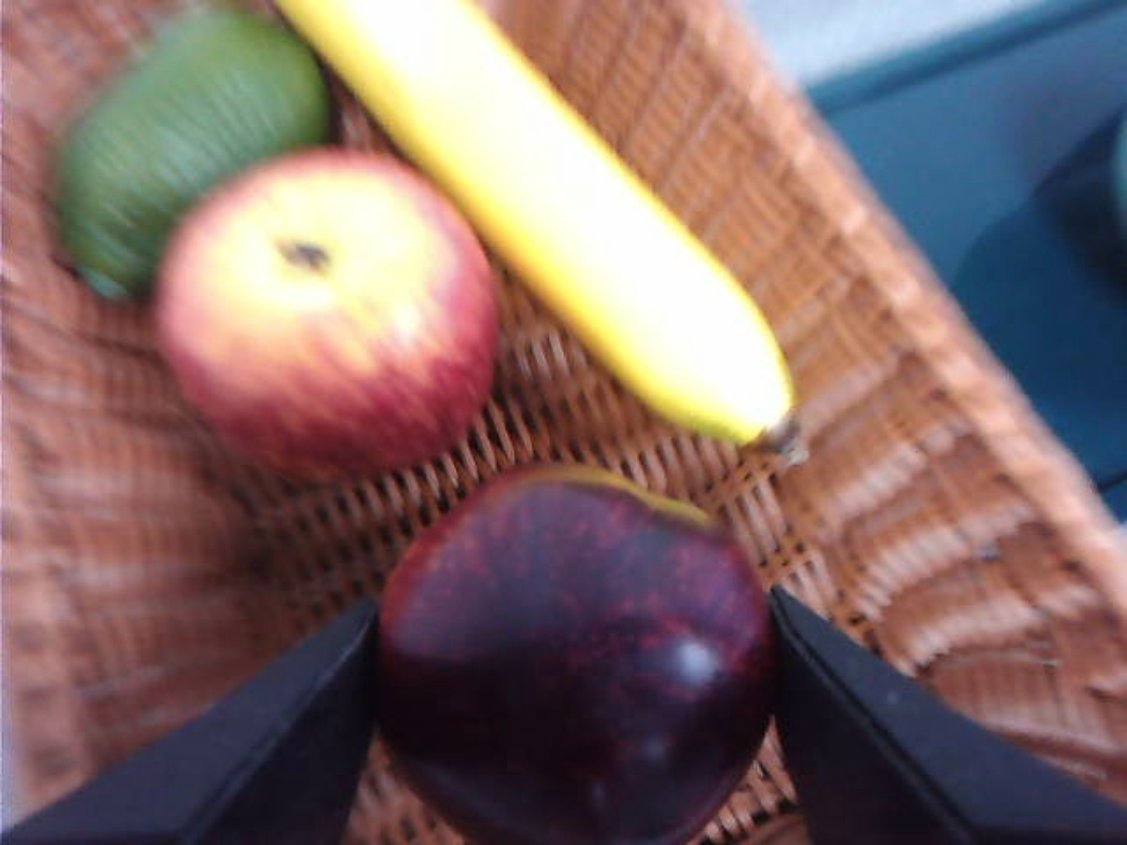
Set the gripper width for the red-yellow fruit seen at (326,308): how wide is it? Tell me briefly.
=> 6.7 cm or so.
Is it the plum or the green fruit seen at (185,132) that's closer to the camera? Answer in a sentence.
=> The nearer one is the plum.
So how far is the wicker basket seen at (881,442) from the plum seen at (573,661)? Tell me briefly.
=> Approximately 11.4 cm.
Estimate how far the yellow banana seen at (564,231) lies from the green fruit seen at (185,132) in the physical scene. Tell me briefly.
=> About 9.1 cm, straight-line.
